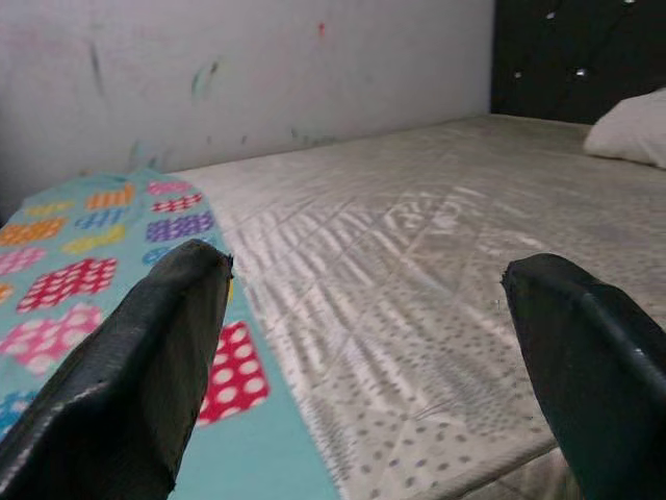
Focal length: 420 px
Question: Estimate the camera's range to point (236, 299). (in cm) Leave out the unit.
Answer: 57.5

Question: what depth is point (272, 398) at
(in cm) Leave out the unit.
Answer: 39.7

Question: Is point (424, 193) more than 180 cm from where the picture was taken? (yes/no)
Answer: no

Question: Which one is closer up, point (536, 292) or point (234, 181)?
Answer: point (536, 292)

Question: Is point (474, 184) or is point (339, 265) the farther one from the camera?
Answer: point (474, 184)

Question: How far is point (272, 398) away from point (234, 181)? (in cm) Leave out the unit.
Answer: 88.0

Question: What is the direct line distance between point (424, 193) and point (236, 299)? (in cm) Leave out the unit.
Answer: 49.3

